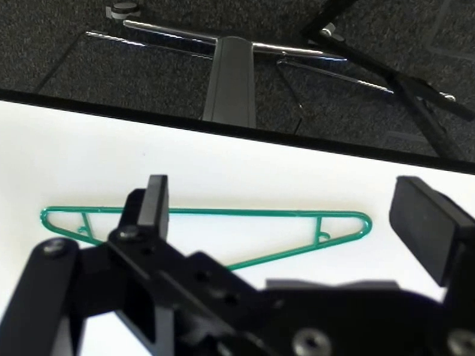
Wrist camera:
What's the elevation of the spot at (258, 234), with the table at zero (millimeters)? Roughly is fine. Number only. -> 0
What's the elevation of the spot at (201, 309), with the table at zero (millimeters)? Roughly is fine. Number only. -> 330
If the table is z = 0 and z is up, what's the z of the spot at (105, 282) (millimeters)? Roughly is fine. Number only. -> 311
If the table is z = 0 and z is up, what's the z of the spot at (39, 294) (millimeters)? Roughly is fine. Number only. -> 327
